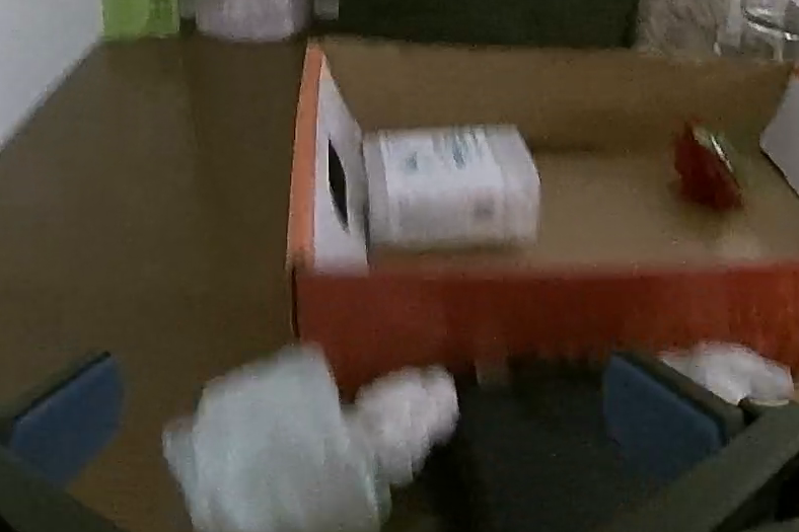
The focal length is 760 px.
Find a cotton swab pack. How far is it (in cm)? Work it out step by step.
Pixel: (450, 186)
Edges: (367, 192), (539, 185)
Size in the image = sqrt((539 - 367)^2 + (192 - 185)^2) = 172 px
Real size ≈ 8.4 cm
Distance from the camera = focal length * real size / size in the image = 760 * 8.4 / 172 = 37.1 cm
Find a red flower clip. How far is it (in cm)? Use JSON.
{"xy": [707, 166], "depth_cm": 40.9}
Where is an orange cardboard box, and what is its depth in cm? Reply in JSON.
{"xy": [626, 303], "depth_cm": 25.8}
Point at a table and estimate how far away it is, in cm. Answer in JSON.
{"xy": [129, 202], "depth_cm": 42.4}
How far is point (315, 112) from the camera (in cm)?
36.7
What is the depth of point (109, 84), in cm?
58.0
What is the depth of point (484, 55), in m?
0.451
